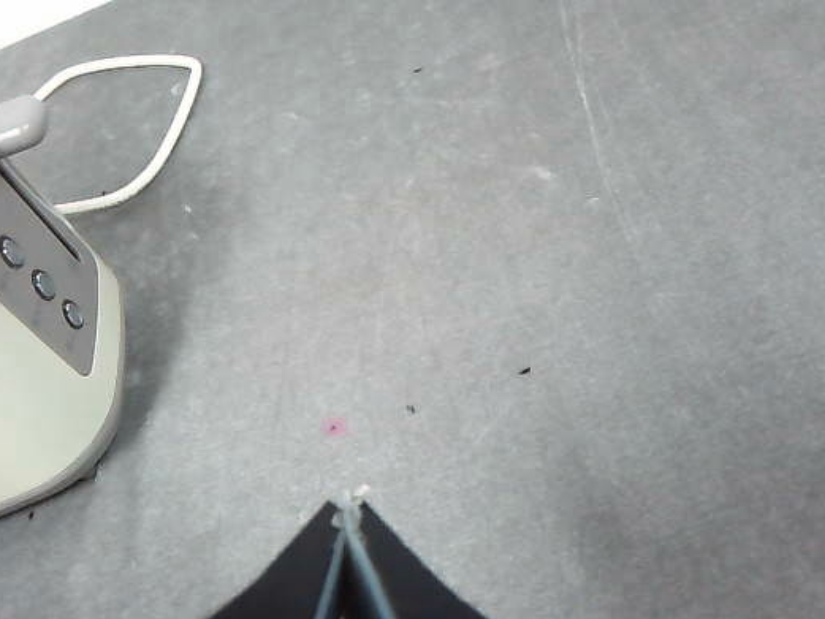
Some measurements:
Query: how far forward along the tool axis is the button @ [45, 285] relative to the finger tips
1. 7.4 inches 2. 12.4 inches
Result: 1
Query: The button @ [45, 285] - right of the hand or not?
1. No 2. Yes
Result: 1
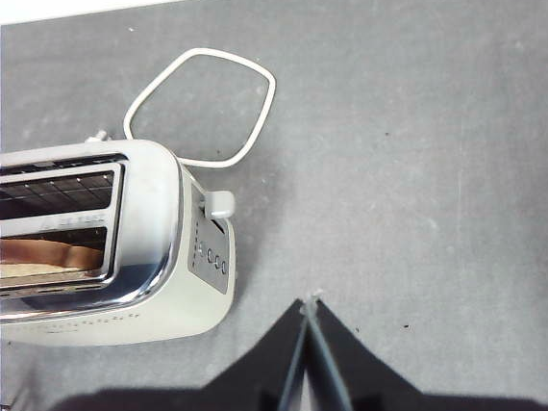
Query: how far forward along the tool axis is the toaster relative to the finger tips
1. 4.3 inches 2. 7.9 inches
Result: 2
Query: The toaster - right of the hand or not?
1. Yes 2. No
Result: 2
